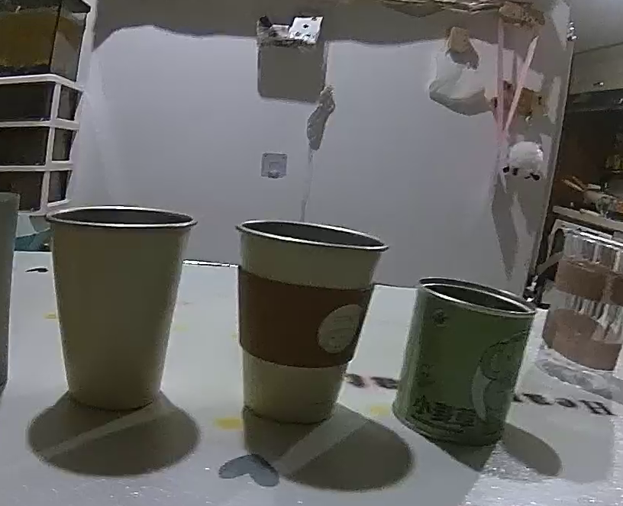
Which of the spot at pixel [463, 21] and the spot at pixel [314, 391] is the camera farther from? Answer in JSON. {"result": "spot at pixel [463, 21]"}
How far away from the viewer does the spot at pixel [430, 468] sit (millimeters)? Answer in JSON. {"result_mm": 274}
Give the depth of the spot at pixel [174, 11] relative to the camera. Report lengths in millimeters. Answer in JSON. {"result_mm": 1204}
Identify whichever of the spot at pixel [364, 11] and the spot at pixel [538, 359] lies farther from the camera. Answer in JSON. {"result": "spot at pixel [364, 11]"}
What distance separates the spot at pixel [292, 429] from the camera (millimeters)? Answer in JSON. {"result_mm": 301}
